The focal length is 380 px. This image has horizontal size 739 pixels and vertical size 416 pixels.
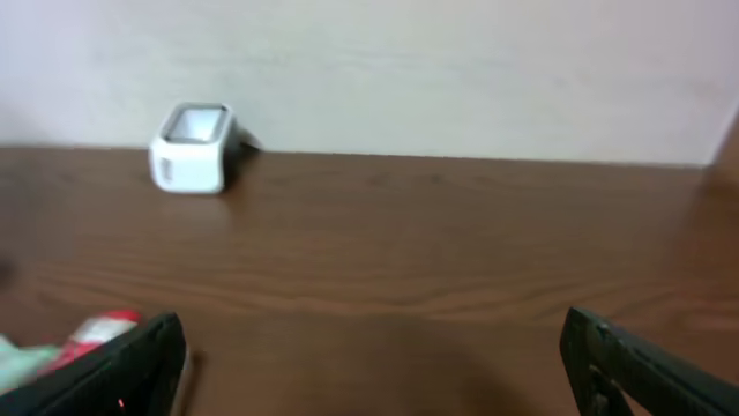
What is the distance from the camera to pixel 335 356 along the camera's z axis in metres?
0.278

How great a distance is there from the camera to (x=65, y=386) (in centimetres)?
6.0

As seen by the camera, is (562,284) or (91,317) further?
(562,284)

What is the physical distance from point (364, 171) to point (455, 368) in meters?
0.328

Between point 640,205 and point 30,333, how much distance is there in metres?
0.653

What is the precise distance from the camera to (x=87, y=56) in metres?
0.541

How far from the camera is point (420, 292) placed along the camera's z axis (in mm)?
336

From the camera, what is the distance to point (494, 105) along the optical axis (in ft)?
1.823

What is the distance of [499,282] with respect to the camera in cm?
34.9

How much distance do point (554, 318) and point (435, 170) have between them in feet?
0.942

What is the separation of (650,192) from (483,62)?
0.290m

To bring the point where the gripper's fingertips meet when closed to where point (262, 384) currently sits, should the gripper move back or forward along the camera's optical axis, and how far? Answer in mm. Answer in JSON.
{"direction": "forward", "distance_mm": 164}

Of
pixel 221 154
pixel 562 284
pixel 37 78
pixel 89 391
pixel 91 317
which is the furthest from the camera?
pixel 37 78

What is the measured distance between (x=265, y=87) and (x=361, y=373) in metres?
0.438

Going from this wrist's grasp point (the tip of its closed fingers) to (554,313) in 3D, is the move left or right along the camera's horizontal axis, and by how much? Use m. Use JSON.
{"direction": "right", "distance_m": 0.160}

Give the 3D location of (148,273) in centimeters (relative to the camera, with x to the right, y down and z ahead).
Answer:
(-20.7, 6.4, 35.4)

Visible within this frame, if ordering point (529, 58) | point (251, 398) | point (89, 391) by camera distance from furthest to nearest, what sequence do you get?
point (529, 58) → point (251, 398) → point (89, 391)

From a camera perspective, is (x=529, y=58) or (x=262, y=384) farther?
(x=529, y=58)

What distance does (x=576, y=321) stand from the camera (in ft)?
0.292

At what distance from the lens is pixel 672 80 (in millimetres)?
529

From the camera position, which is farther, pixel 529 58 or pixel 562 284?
pixel 529 58

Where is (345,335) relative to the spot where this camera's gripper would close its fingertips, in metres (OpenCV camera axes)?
(-0.016, 0.067, 0.201)

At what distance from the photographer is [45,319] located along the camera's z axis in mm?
305

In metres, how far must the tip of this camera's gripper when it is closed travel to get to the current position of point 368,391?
0.185

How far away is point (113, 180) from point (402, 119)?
0.418 m

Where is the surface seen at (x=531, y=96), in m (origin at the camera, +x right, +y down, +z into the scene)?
(0.243, -0.161, 0.547)

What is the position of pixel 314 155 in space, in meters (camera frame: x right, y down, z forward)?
(-0.081, -0.080, 0.591)
